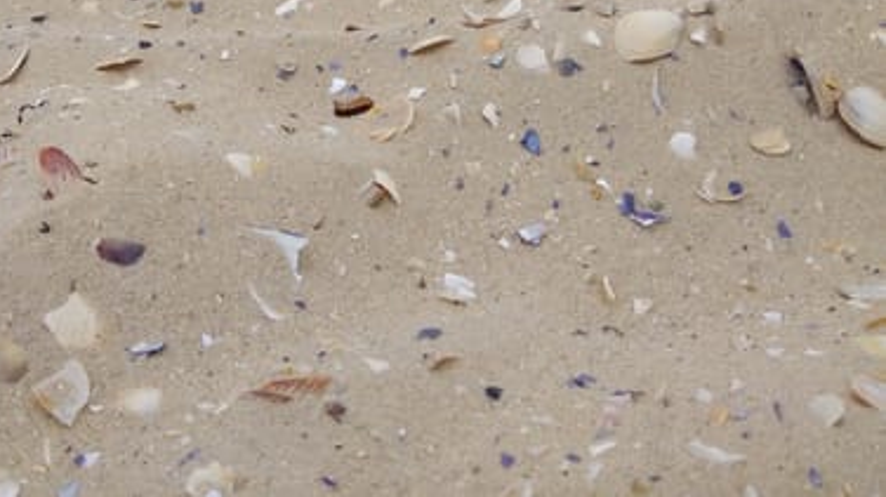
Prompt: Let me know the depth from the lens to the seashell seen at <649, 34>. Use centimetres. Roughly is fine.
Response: Approx. 80 centimeters.

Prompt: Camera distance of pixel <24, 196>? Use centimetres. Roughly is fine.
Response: Approx. 72 centimeters.

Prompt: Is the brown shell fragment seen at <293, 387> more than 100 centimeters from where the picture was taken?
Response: No.

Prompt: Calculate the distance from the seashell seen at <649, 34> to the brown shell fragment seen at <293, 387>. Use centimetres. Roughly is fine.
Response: Approx. 26 centimeters.

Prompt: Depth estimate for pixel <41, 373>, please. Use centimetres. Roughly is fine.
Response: Approx. 67 centimeters.

